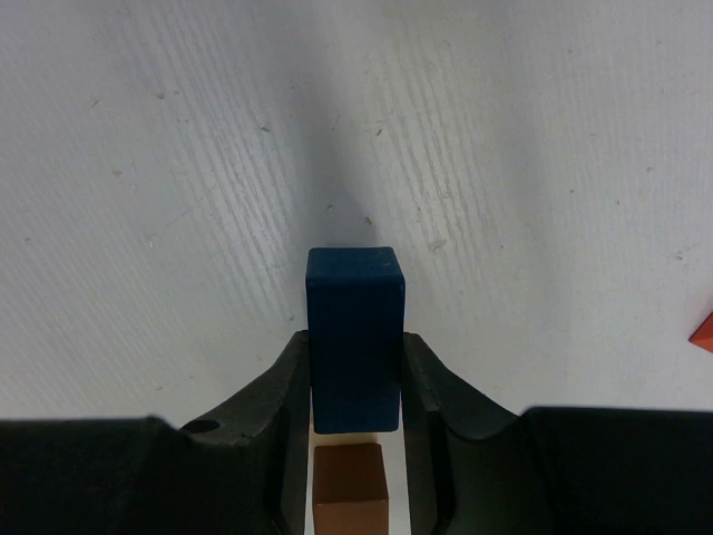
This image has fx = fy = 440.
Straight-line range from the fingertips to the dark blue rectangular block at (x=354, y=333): 0.7 inches.
